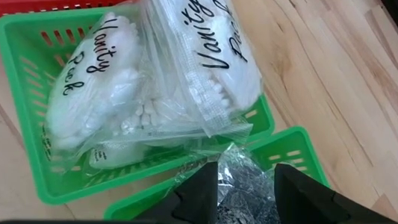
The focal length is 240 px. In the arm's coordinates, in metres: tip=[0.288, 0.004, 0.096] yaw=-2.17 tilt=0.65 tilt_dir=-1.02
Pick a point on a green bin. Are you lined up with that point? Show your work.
Green bin: at (301, 146)
Where the gripper would land if lowered vertically: (197, 177)
Gap right in the image ≈ 0.074 m
Gap up in the image ≈ 0.024 m
Image right, in the arm's axes = (cos(yaw), sin(yaw)) = (cos(-2.17), sin(-2.17)) = (-0.564, -0.826)
Image up, in the arm's axes = (-sin(yaw), cos(yaw)) = (0.826, -0.564)
Move = gap right × image right + gap up × image up = 0.074 × (-0.564, -0.826) + 0.024 × (0.826, -0.564) = (-0.022, -0.075) m
Goal = tip + move = (0.288, 0.004) + (-0.022, -0.075) = (0.266, -0.071) m
Distance to move = √((-0.022)² + (-0.075)²) = 0.078 m
Lined up (within 0.02 m)? 0.078 ≥ 0.02, so no
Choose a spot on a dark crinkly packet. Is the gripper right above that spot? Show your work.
Dark crinkly packet: at (245, 207)
Where the gripper would land if lowered vertically: (197, 177)
Gap right in the image ≈ 0.017 m
Gap up in the image ≈ -0.020 m
Image right, in the arm's axes = (cos(yaw), sin(yaw)) = (cos(-2.17), sin(-2.17)) = (-0.564, -0.826)
Image up, in the arm's axes = (-sin(yaw), cos(yaw)) = (0.826, -0.564)
Move = gap right × image right + gap up × image up = 0.017 × (-0.564, -0.826) + (-0.020) × (0.826, -0.564) = (-0.026, -0.003) m
Goal = tip + move = (0.288, 0.004) + (-0.026, -0.003) = (0.262, 0.001) m
Distance to move = √((-0.026)² + (-0.003)²) = 0.026 m
Lined up (within 0.02 m)? 0.026 ≥ 0.02, so no
